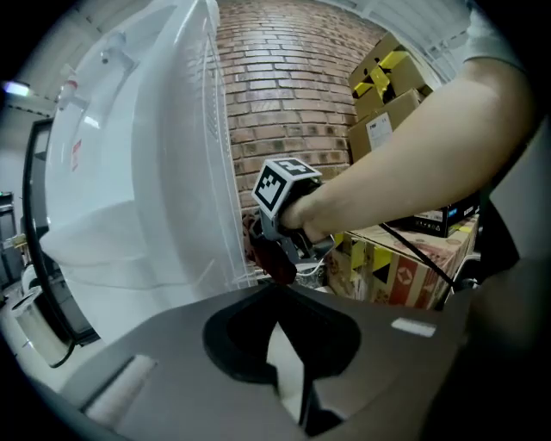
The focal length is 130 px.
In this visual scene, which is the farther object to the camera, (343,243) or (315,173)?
(343,243)

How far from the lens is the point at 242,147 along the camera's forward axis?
441 millimetres

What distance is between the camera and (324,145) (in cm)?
47.1

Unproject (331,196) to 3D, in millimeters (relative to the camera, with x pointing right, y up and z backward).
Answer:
(65, 25, -137)

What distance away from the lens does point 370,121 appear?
1.038 feet

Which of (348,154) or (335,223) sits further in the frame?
(348,154)

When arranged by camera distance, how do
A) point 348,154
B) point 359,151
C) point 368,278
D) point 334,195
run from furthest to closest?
1. point 348,154
2. point 359,151
3. point 368,278
4. point 334,195

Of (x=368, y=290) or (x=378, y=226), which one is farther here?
(x=378, y=226)

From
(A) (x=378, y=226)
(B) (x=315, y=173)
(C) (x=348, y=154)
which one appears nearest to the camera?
(B) (x=315, y=173)

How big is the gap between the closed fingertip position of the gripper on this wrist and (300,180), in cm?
12.4

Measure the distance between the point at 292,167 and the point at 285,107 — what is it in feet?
1.463

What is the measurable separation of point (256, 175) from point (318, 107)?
406 mm

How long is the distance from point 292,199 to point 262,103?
0.495 meters

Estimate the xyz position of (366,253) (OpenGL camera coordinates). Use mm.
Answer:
(236, -88, -285)

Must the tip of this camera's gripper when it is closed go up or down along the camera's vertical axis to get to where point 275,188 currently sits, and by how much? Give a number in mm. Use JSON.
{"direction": "up", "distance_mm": 98}

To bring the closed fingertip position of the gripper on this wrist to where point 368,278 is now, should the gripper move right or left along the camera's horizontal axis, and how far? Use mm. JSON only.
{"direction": "right", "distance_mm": 241}

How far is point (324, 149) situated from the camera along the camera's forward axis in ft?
1.554

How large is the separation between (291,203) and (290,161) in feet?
0.245

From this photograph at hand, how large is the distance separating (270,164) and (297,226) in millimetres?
100

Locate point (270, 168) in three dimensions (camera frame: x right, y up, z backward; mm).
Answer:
(-4, 75, -184)

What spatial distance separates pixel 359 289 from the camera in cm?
32.2

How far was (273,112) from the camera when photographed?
0.428 m

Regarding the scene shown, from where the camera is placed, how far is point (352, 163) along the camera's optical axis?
49.5cm

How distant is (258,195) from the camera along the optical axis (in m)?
0.208

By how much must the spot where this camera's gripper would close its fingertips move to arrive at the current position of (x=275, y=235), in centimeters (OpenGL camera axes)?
(-0.5, 2.8, -9.1)

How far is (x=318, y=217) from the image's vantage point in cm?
15.8
